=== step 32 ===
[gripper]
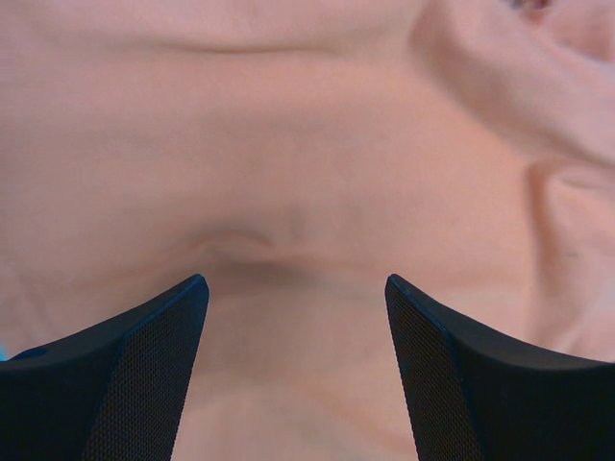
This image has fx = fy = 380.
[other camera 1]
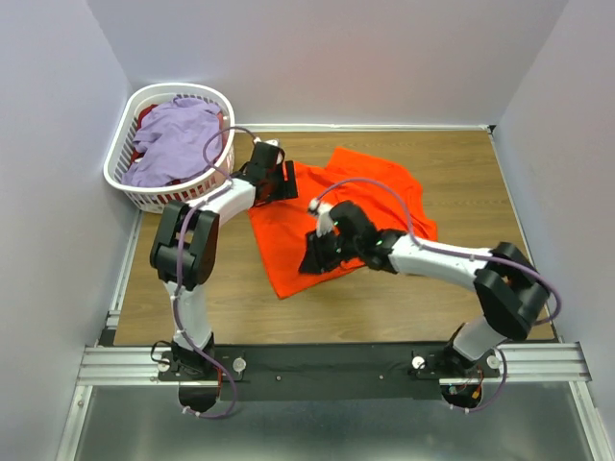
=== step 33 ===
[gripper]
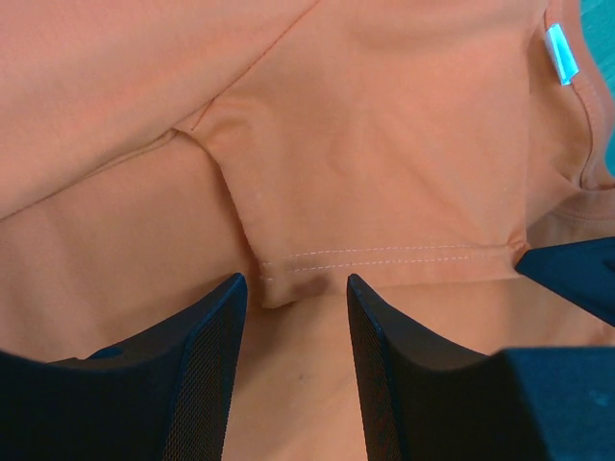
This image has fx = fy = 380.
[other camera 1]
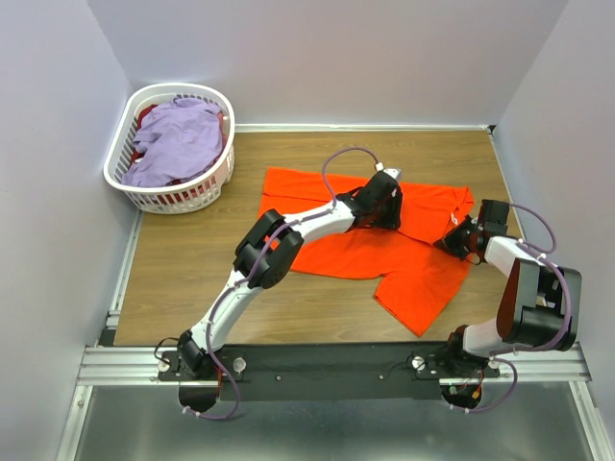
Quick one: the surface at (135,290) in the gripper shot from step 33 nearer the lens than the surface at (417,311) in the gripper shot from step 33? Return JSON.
{"value": true}

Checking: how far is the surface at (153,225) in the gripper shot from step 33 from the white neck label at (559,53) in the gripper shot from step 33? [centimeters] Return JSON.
{"value_cm": 20.6}

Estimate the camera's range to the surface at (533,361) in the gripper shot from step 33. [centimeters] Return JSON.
{"value_cm": 3.2}

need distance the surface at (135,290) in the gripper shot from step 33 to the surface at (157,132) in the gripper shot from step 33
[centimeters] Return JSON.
{"value_cm": 5.5}

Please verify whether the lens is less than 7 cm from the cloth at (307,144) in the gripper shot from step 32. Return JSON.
{"value": false}

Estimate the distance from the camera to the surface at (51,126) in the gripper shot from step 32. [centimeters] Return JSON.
{"value_cm": 15.3}

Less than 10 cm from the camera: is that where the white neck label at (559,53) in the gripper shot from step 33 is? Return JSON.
{"value": false}

